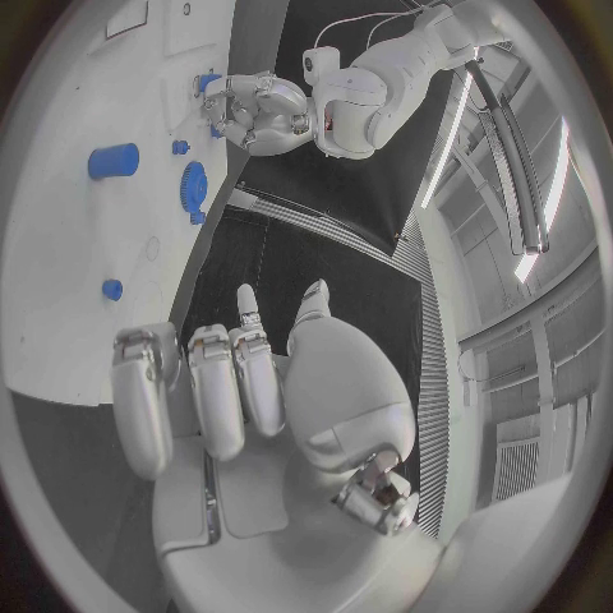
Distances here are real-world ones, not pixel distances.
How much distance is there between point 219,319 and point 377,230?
1.16 metres

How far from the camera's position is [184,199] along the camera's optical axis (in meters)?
0.19

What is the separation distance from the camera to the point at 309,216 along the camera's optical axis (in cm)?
108.5

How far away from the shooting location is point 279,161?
0.89 metres

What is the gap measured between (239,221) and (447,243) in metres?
2.69

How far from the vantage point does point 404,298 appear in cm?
109.4

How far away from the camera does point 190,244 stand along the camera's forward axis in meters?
0.26

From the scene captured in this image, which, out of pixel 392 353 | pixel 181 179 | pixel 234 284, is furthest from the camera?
pixel 392 353

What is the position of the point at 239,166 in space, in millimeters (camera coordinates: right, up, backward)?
(-176, 321, -416)

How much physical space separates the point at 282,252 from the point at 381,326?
0.67m

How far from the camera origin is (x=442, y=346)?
47.90 inches

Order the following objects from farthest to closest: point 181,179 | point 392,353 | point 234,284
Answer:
point 392,353 → point 234,284 → point 181,179

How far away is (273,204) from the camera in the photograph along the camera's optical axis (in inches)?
40.37

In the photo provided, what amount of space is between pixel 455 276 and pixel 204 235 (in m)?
2.62

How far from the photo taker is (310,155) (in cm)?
87.6

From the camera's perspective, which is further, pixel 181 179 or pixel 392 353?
pixel 392 353

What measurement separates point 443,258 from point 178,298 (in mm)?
2532

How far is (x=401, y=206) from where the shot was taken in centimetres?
105.5

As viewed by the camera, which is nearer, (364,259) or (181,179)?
(181,179)

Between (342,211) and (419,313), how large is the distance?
0.83 metres

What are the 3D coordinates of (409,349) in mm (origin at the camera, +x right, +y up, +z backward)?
(732, -232, -1018)

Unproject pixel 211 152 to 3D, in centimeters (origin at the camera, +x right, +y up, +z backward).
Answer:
(-15.7, 21.6, -23.3)
